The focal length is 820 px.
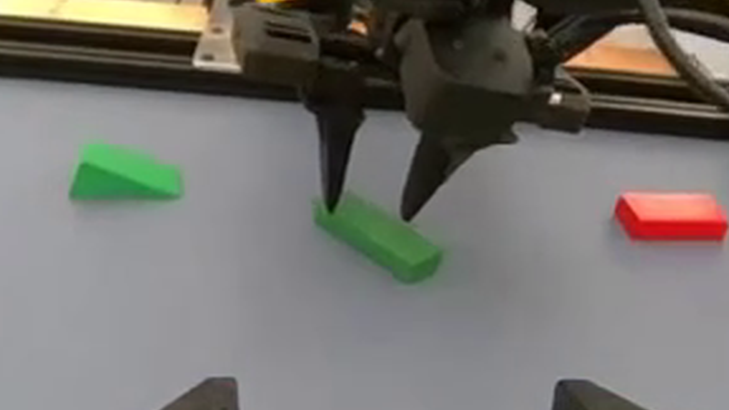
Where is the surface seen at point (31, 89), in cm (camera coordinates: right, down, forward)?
(-23.5, -8.1, 57.3)

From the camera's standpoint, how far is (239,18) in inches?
15.22

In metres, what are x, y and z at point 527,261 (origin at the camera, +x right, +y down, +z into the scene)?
(0.092, 0.033, 0.471)

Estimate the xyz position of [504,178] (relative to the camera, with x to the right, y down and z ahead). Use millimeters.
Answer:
(91, -16, 547)

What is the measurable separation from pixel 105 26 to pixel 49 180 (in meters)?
0.209

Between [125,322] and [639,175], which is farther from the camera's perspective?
[639,175]

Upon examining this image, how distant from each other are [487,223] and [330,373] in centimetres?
16.7

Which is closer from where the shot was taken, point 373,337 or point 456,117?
point 456,117

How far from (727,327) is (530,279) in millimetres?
106

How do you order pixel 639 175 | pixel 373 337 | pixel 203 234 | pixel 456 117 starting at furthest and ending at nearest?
pixel 639 175, pixel 203 234, pixel 373 337, pixel 456 117

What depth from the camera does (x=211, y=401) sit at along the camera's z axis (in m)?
0.096

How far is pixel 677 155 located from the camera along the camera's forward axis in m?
0.607

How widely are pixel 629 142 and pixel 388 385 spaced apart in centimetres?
32.7

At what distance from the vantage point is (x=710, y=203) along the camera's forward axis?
527mm

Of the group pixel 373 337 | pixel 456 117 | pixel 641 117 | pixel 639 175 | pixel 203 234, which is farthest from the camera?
pixel 641 117

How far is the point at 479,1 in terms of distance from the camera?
37.5cm

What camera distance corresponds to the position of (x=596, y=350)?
0.413m

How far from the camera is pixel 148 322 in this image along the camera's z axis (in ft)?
1.266

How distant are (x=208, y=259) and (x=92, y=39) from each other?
0.279 metres

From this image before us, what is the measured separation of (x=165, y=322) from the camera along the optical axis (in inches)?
15.26

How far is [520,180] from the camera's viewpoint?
1.793ft

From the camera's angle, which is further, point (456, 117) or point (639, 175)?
point (639, 175)

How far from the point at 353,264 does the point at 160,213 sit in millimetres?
115
